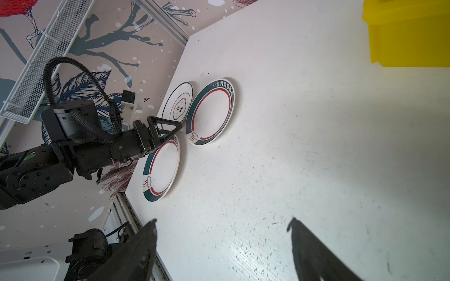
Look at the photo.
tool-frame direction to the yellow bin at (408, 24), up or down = up
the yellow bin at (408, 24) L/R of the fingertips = right
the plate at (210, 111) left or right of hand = left
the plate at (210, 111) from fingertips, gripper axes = 3.4 cm to the left; 4.9 cm down; 36.1 cm forward
